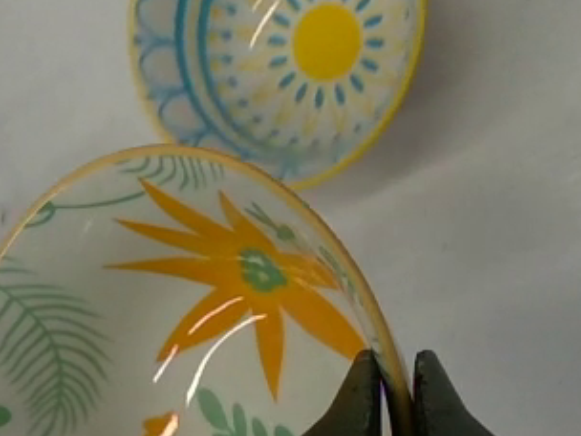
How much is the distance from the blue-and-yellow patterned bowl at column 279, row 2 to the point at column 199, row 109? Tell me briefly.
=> Around 0.055 m, point to point.
